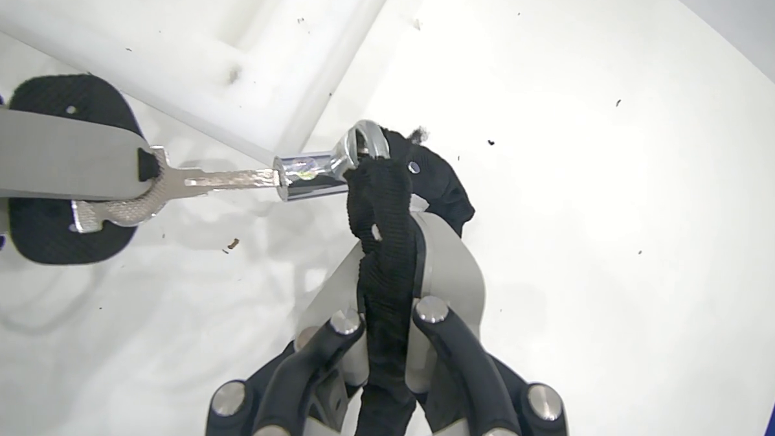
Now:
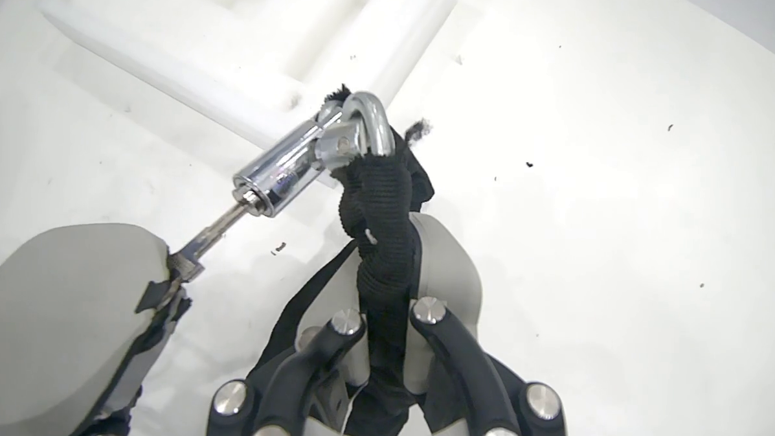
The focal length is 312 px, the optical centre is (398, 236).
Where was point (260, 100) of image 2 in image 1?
[190, 72]
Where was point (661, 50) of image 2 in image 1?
[612, 23]
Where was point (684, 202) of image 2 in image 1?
[627, 175]
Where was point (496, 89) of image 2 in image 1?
[457, 59]
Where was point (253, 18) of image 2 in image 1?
out of view
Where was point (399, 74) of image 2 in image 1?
[354, 40]
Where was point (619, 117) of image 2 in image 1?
[573, 92]
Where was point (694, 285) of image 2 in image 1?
[633, 251]
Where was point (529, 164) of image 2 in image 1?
[490, 142]
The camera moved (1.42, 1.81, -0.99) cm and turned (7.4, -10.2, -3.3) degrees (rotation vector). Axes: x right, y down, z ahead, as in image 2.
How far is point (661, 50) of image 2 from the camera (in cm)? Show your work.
Same point in image 1: (612, 23)
Lens distortion: too large to triangulate
Depth ≈ 25.4 cm
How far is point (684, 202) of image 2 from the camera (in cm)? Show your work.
Same point in image 1: (627, 175)
Lens distortion: too large to triangulate
Depth ≈ 22.9 cm
